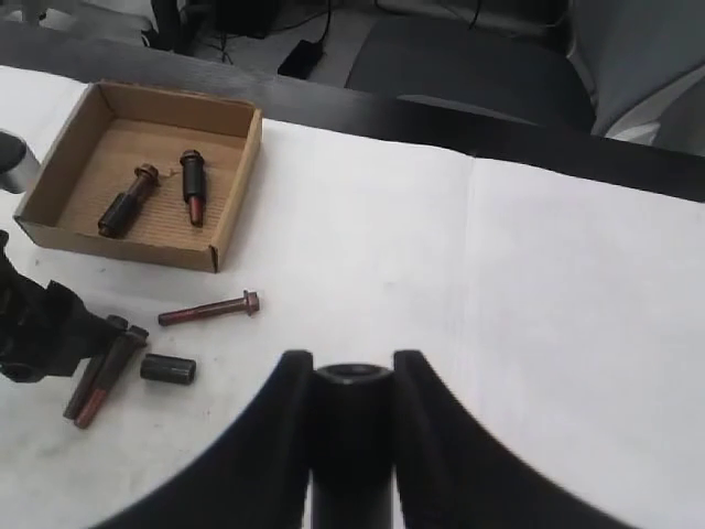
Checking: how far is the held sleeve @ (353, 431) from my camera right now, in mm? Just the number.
103
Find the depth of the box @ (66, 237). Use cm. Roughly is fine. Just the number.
42
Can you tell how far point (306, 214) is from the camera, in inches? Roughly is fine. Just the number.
19
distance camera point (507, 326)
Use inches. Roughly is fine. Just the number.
17
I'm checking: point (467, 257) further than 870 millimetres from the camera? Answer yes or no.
no
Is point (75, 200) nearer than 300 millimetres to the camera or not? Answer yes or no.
no
